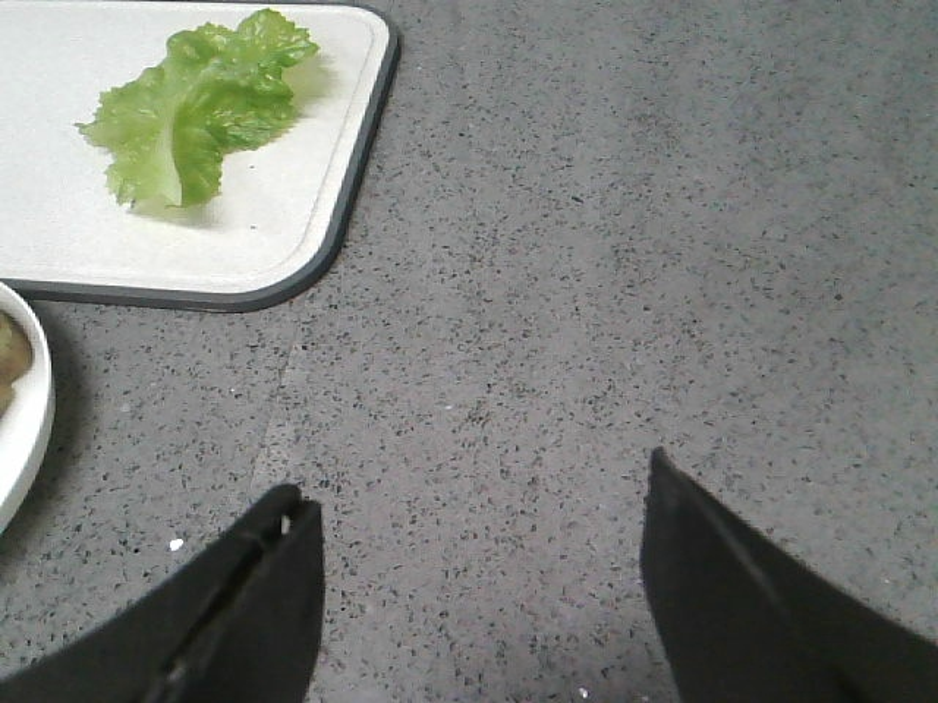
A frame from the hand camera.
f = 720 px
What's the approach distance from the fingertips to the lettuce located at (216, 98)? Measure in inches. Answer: 12.2 inches
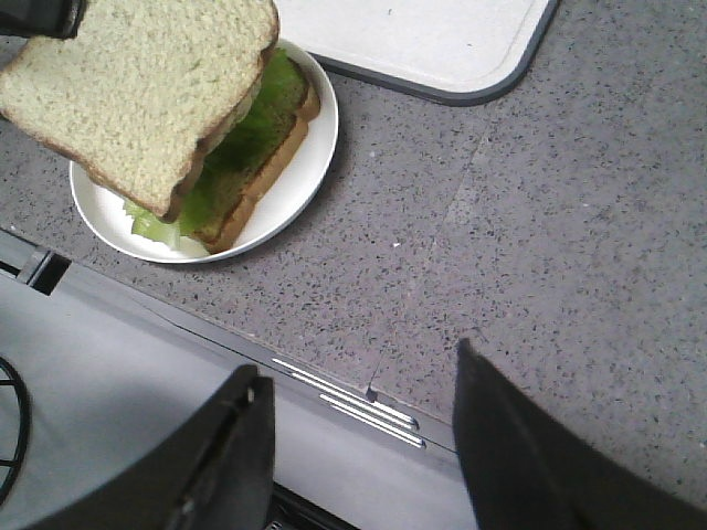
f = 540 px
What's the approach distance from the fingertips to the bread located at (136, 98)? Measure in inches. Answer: 7.9 inches
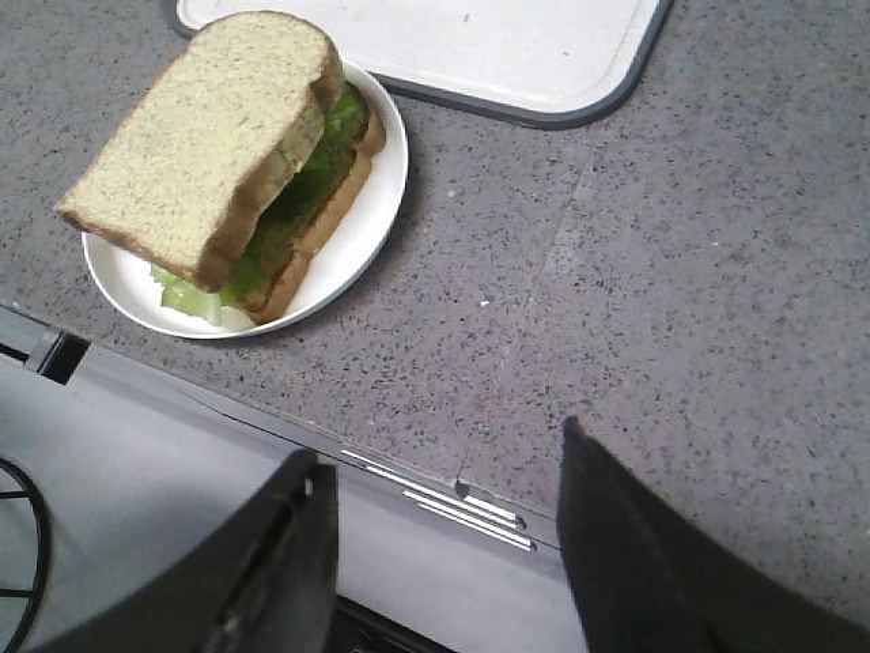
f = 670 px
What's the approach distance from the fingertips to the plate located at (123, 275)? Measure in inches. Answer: 9.8 inches
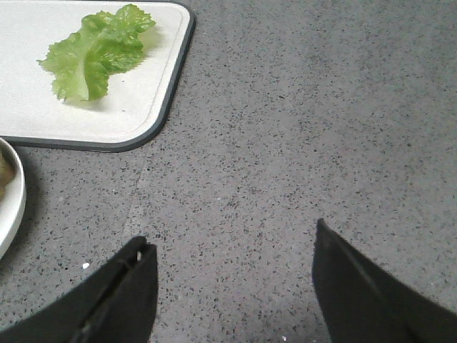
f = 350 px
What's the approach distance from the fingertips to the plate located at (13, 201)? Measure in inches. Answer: 6.6 inches
